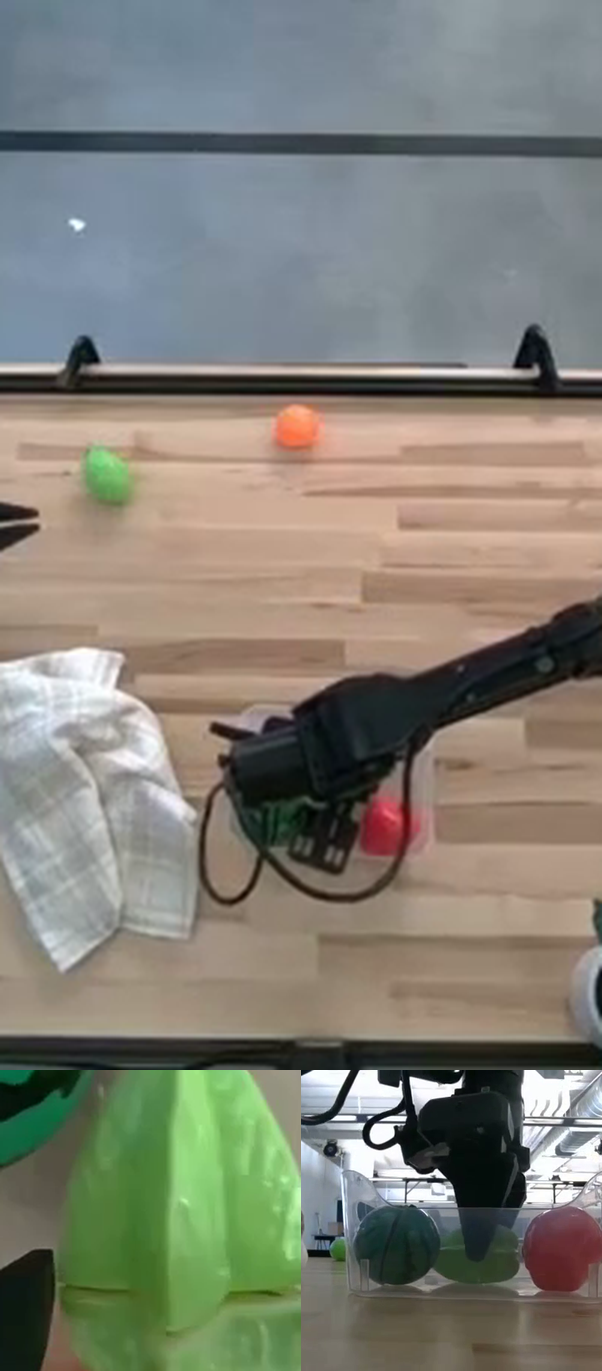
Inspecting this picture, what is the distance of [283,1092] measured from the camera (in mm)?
116

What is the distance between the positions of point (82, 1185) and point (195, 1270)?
2.5 cm

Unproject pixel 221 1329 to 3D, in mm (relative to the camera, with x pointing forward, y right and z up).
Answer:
(88, 12, -18)

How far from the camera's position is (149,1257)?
83 millimetres

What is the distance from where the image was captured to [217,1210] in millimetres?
82

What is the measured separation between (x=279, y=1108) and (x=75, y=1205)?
56 mm

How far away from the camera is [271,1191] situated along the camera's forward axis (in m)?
0.083

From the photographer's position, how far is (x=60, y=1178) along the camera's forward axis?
0.125 m

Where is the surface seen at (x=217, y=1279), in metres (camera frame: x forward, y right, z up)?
(0.084, 0.011, -0.009)

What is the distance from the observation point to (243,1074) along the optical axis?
0.083 m

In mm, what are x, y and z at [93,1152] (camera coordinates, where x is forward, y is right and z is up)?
(88, -10, 12)

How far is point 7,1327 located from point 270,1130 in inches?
2.08

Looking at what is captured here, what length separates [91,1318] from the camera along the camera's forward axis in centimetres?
9.2

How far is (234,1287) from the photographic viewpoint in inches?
3.43

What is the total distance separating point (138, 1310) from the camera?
0.286ft

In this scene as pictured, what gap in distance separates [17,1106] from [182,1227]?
31 millimetres

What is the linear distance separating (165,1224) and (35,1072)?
0.030 meters
